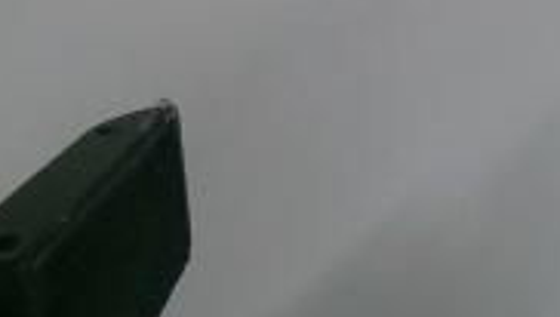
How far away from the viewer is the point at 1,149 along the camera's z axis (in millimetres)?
176

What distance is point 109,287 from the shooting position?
81 mm

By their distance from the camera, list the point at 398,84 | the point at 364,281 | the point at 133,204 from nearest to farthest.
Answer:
the point at 133,204
the point at 364,281
the point at 398,84

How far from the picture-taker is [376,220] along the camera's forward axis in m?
0.148

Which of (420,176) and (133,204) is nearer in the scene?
(133,204)

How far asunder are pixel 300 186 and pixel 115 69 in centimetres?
6.2

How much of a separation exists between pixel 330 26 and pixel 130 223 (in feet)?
0.349

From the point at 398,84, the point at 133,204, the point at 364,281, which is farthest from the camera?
the point at 398,84

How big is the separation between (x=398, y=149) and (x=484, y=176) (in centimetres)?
2.1

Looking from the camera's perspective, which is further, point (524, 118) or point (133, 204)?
point (524, 118)

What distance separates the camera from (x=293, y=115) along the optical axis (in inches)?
6.50

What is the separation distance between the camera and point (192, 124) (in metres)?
0.170

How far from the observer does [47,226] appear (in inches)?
2.81

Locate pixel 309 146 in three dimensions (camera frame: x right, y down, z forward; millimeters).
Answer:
(7, -3, 160)

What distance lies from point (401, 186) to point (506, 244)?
0.026m

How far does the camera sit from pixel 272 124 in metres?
0.165

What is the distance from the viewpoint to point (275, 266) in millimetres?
147

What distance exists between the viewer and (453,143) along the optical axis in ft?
0.502

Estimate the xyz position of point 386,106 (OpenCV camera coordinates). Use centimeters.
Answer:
(2.6, -1.3, 16.1)

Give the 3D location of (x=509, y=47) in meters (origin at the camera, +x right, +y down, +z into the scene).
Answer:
(0.058, -0.028, 0.162)

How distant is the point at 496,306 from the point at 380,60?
0.068 metres

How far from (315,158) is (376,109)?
0.019 meters
